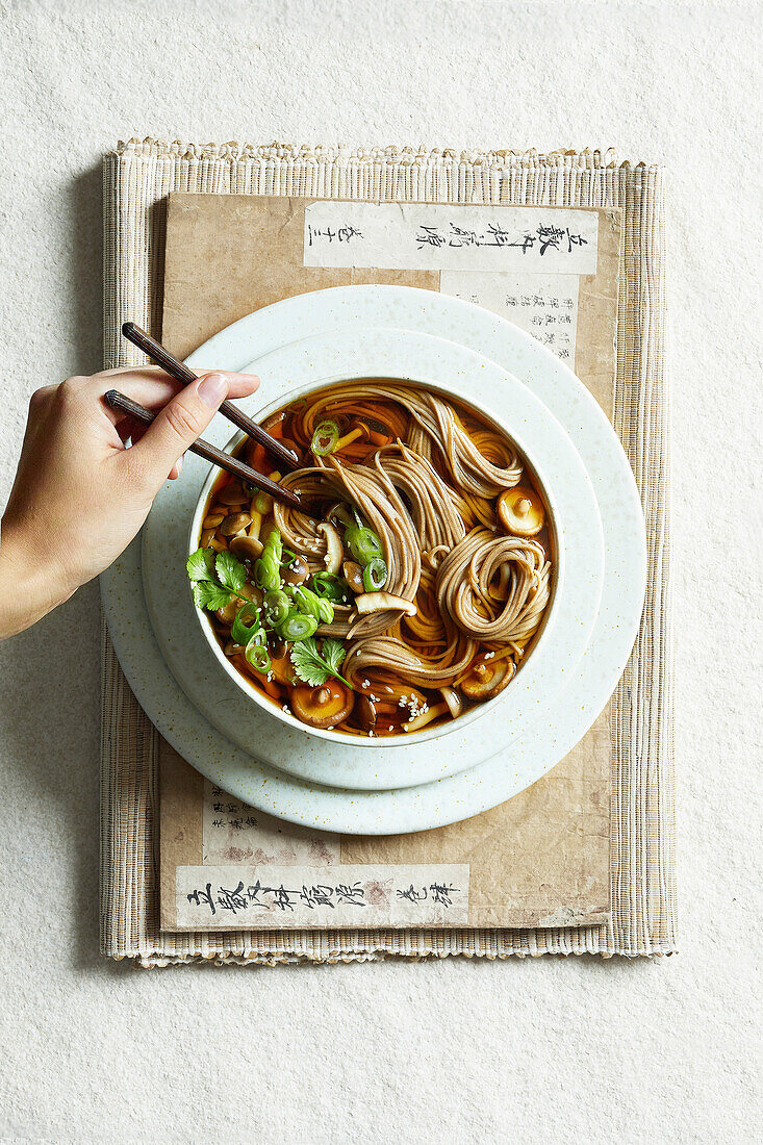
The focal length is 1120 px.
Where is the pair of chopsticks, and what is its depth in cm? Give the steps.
Position in the image: (225, 409)
Edges: (122, 331), (300, 501)
Apparent size = √((300 − 122)² + (501 − 331)²) = 246 px
Actual size ≈ 11.9 cm
Distance = focal length × actual size ÷ apparent size = 1120 × 11.9 ÷ 246 = 54.2 cm
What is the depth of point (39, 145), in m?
0.677
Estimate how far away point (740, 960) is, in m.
0.686
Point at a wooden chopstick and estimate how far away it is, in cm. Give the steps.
Position in the image: (206, 451)
Edges: (105, 393), (303, 506)
Apparent size = √((303 − 105)² + (506 − 393)²) = 228 px
Actual size ≈ 10.9 cm
Distance = focal length × actual size ÷ apparent size = 1120 × 10.9 ÷ 228 = 53.5 cm
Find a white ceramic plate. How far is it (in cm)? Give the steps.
Position in the image: (579, 685)
Edges: (299, 822), (519, 332)
Apparent size = √((519 − 299)² + (822 − 332)²) = 537 px
Actual size ≈ 29.6 cm
Distance = focal length × actual size ÷ apparent size = 1120 × 29.6 ÷ 537 = 61.7 cm
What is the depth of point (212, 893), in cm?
64.1
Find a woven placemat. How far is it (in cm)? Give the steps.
Position in the image: (639, 443)
Edges: (399, 151), (433, 952)
Apparent size = √((433 − 399)² + (952 − 151)²) = 802 px
Actual size ≈ 46.7 cm
Distance = focal length × actual size ÷ apparent size = 1120 × 46.7 ÷ 802 = 65.2 cm
